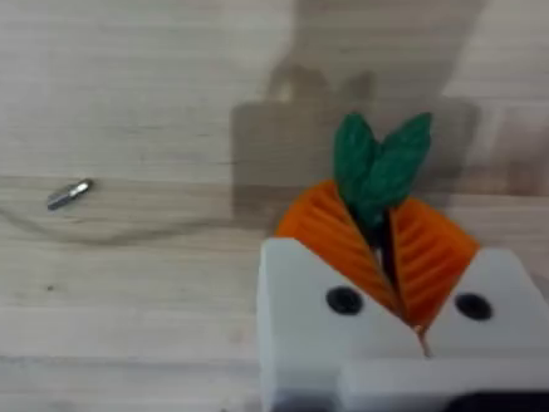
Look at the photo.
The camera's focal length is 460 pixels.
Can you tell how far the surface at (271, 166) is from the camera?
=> 205 mm
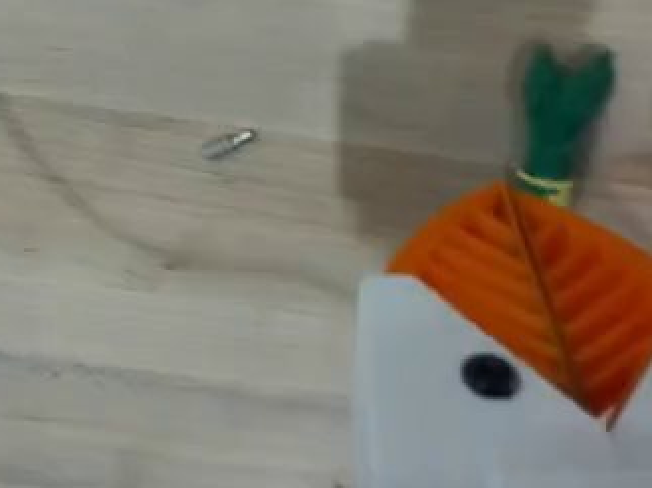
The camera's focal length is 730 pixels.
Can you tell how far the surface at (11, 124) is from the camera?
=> 321 mm
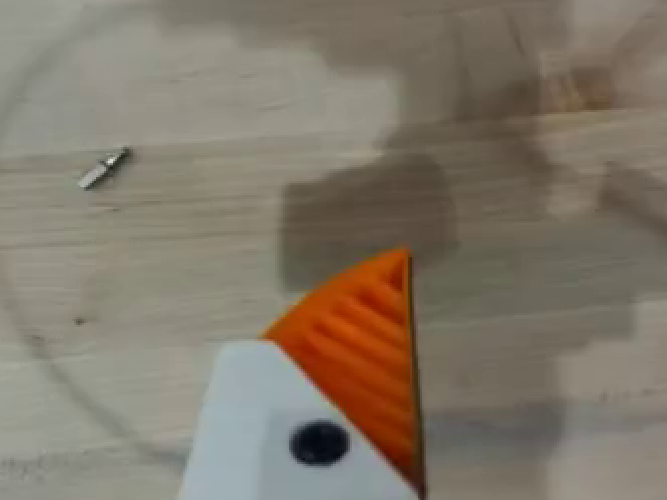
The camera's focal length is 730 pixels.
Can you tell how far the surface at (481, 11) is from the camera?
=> 310 mm
